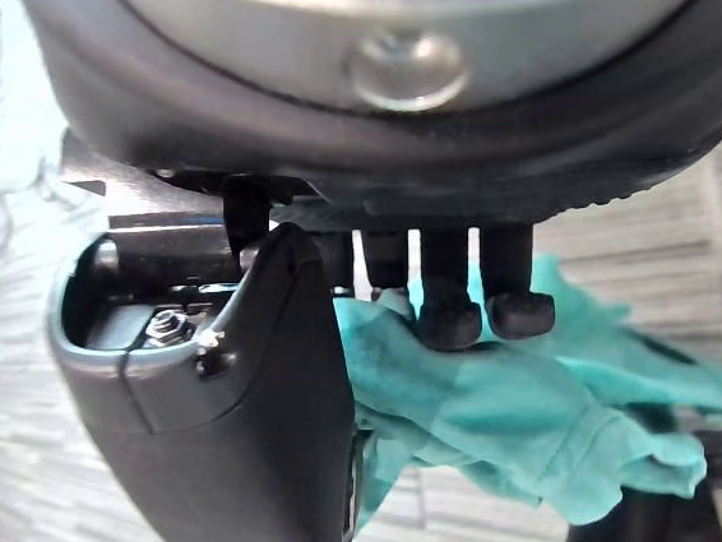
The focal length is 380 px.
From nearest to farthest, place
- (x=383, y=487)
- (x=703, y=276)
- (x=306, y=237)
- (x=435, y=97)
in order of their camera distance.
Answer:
1. (x=435, y=97)
2. (x=306, y=237)
3. (x=383, y=487)
4. (x=703, y=276)

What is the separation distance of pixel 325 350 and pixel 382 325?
4.4cm

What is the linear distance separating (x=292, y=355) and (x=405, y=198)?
0.106 feet

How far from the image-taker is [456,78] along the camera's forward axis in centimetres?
4.6

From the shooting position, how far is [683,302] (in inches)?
18.67

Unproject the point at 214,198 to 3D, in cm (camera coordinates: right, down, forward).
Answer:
(-2.3, -1.2, 6.3)

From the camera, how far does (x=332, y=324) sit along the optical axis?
0.261ft

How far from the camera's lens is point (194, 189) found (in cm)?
6.6

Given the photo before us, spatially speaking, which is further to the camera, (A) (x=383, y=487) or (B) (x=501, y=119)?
(A) (x=383, y=487)

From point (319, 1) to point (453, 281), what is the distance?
0.100 m

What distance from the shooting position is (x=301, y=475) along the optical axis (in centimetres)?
6.6

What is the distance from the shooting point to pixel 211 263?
6.4cm

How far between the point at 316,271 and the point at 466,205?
0.103 ft

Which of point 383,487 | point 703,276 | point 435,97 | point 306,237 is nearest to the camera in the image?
point 435,97

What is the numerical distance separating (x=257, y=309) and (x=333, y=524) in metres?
0.050

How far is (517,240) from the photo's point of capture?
4.61 inches

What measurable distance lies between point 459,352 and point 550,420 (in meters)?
0.051

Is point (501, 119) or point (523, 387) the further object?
point (523, 387)

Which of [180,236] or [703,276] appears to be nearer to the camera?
[180,236]

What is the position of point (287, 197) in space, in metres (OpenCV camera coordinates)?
(-0.014, -0.014, 0.077)

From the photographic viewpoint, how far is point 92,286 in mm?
64

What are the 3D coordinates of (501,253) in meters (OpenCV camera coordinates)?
(0.045, -0.006, 0.120)

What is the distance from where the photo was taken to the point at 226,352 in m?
0.050
